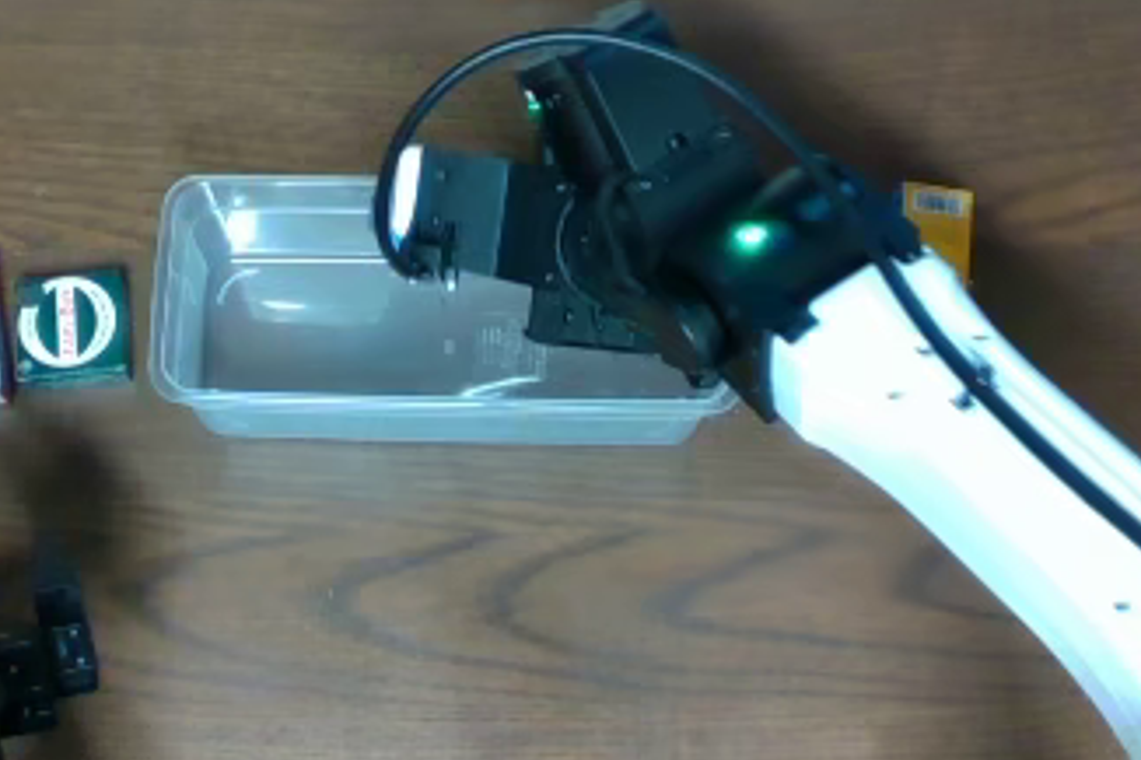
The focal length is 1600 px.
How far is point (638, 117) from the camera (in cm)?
58.9
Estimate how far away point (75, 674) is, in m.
0.762
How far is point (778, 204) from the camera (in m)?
0.557
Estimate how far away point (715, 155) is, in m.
0.599
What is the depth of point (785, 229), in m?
0.549
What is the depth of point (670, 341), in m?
0.574
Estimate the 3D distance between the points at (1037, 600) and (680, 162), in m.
0.204
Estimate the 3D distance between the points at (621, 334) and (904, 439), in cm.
23.7
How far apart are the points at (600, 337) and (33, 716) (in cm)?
31.6
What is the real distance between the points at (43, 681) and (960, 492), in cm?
42.7
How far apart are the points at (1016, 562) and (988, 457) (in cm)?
3.3
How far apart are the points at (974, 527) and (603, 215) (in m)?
0.226
